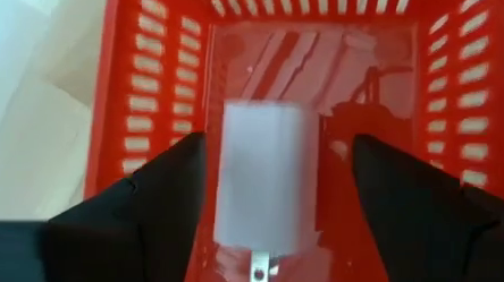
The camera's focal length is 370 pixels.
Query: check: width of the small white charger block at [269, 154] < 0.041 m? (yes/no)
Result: yes
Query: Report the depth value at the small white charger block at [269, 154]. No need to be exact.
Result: 0.10 m
